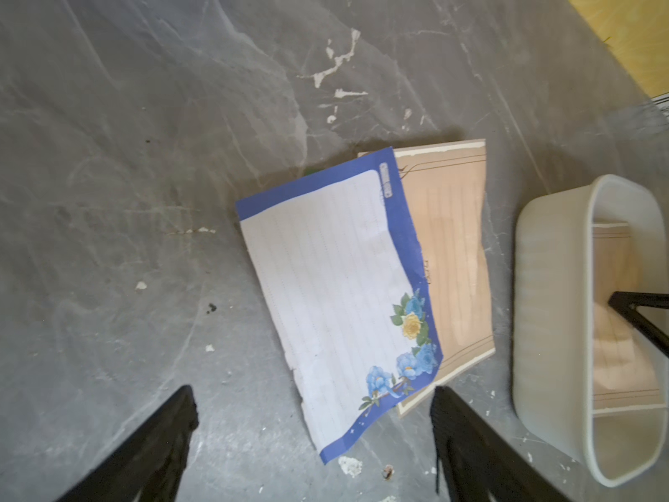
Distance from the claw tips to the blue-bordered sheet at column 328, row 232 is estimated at 0.11 m.
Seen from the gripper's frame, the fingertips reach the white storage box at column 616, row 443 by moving 0.30 m right, 0.20 m down and 0.10 m forward.
